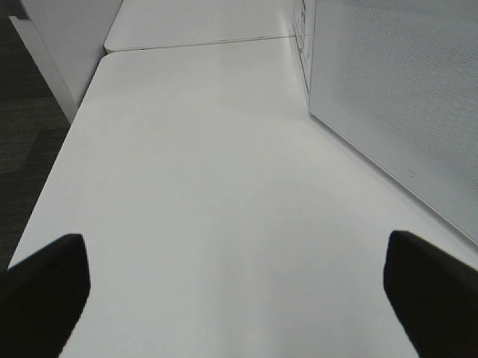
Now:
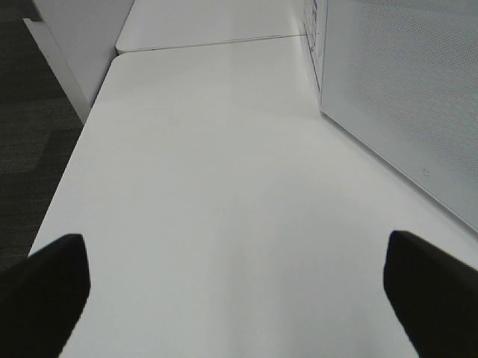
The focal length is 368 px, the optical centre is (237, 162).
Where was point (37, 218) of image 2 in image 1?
[23, 219]
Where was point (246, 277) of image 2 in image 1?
[234, 278]
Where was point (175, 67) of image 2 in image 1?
[164, 67]
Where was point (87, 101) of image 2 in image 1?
[75, 100]
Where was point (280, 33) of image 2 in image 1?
[270, 34]
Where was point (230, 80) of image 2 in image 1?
[220, 81]
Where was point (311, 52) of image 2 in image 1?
[300, 54]
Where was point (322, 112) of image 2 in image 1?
[310, 113]
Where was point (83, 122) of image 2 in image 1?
[70, 122]
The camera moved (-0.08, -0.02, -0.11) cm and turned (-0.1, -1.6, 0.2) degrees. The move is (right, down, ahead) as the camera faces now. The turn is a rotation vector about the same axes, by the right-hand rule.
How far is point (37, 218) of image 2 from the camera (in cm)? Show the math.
In image 1: (23, 219)
Lens distortion: small
Without the rotation = (23, 219) rotated by (0.1, 1.6, -0.2) degrees = (37, 218)
Parallax in x = 37 - 37 = 0 px, too small to triangulate
Depth by eye ≈ 133.4 cm
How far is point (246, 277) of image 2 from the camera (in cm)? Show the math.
In image 1: (234, 278)
Lens distortion: small
Without the rotation = (234, 278) rotated by (0.1, 1.6, -0.2) degrees = (245, 277)
Parallax in x = 245 - 246 = -1 px, too small to triangulate
Depth by eye ≈ 37.7 cm
